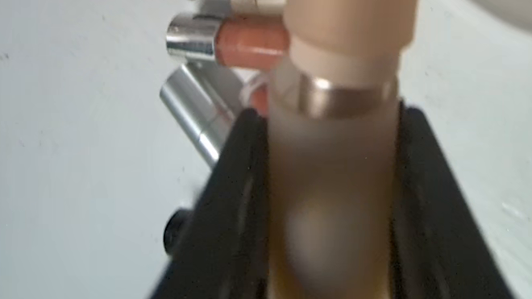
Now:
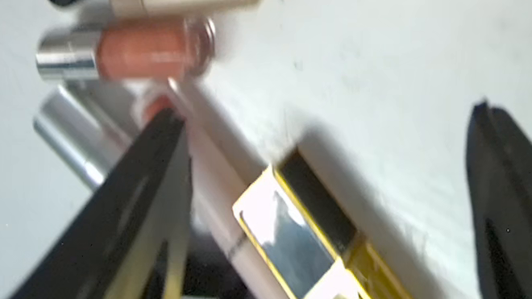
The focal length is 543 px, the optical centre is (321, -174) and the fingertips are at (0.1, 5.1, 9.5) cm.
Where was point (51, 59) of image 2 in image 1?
[177, 40]
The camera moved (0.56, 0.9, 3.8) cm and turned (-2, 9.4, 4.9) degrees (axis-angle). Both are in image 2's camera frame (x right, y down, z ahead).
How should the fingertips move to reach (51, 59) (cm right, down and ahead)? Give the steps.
Same point in image 1: (177, 40)
Lens distortion: small
With the camera's turn undone = (177, 40) rotated by (2, -9.4, -4.9) degrees = (99, 46)
Disparity in x = 99 - 51 = 48 px
Pixels from centre = 99 - 321 = -222 px
Depth = (focal length × move right - pixels from centre × move ahead) / disparity = (543 × 0.56 - (-222) × 3.8) / 48 = (304.08 - (-843.6)) / 48 = 1147.68 / 48 = 23.9 cm
Right of the camera ≈ -11.9 cm
Down from the camera ≈ 9.6 cm
From the fingertips = (right, down, depth) - fingertips = (-11.9, 9.6, 23.9) - (0.1, 5.1, 9.5) = (-12.0, 4.5, 14.4) cm
Between the fingers? no
